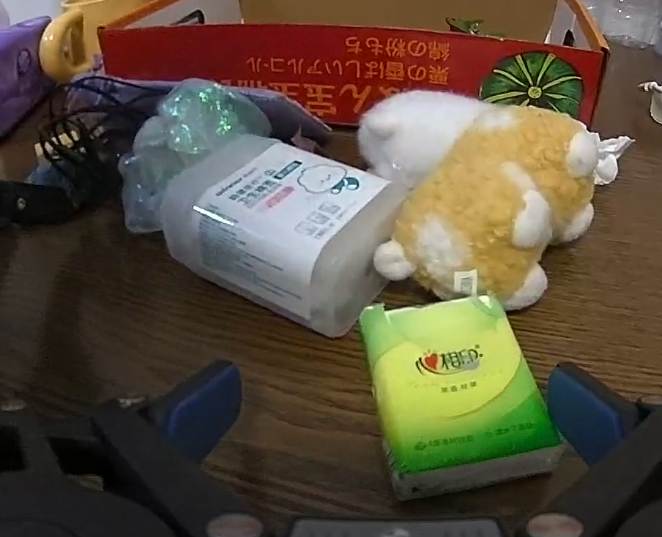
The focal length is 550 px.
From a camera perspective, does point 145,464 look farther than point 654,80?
No

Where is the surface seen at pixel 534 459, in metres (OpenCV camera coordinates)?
(0.056, 0.055, 0.140)

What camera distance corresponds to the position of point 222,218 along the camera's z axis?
0.633 feet

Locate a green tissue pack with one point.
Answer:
[459,401]

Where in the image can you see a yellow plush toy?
(485, 196)

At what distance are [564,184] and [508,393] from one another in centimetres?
9.2

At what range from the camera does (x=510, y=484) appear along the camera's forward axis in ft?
0.488

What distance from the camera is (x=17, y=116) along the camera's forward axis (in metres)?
0.378

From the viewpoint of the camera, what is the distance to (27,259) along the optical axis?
0.809 ft

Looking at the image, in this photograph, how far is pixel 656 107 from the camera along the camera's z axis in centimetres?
33.5

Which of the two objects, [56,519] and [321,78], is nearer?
[56,519]

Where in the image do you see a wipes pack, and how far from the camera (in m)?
(271,225), 0.187 m

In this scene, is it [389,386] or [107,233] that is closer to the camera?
[389,386]

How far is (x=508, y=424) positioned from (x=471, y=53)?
0.679ft

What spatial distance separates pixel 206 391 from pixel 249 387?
0.074 meters

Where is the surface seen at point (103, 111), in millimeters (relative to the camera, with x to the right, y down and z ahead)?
(-121, -80, 260)

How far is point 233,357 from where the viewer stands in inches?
7.69

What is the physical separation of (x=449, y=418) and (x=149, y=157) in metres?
0.172

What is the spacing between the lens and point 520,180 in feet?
0.599

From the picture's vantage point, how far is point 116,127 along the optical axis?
0.262 metres
